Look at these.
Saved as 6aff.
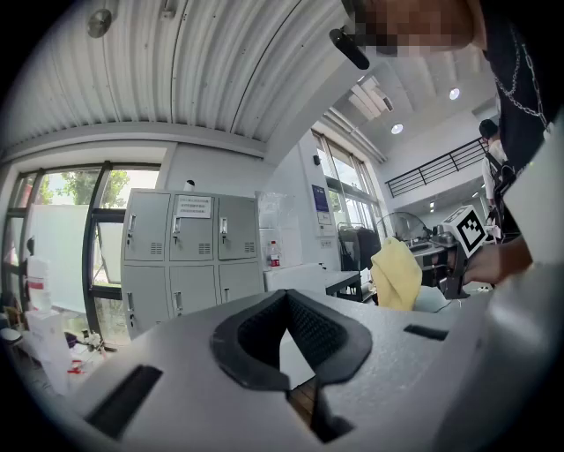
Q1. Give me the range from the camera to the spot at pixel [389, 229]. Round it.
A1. 4.2 m.

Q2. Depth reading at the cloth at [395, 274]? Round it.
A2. 0.2 m.

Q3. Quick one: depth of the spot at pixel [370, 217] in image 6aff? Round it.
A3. 3.8 m.

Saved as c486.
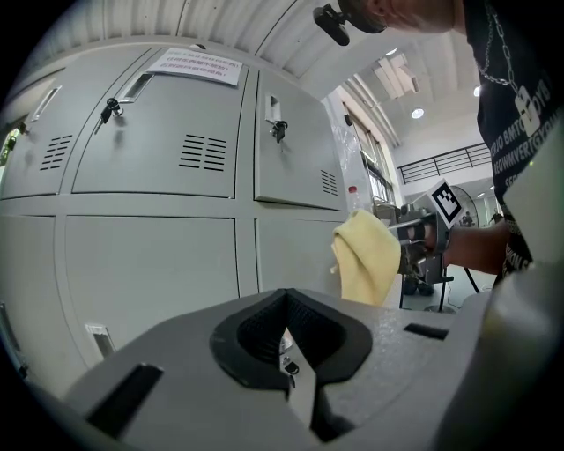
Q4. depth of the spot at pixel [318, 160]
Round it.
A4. 0.3 m.

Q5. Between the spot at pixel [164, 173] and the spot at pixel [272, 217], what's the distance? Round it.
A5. 0.2 m.

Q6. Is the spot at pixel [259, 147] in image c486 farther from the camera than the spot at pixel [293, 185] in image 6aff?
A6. Nope.

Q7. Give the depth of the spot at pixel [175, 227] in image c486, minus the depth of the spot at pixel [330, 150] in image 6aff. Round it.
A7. -3.6 m.

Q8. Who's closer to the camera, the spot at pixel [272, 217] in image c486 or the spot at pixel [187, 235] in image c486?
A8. The spot at pixel [187, 235] in image c486.

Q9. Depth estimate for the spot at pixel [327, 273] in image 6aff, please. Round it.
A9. 1.8 m.

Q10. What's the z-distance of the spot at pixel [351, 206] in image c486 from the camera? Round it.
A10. 0.5 m.

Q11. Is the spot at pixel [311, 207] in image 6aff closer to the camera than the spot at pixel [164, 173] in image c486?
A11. Nope.

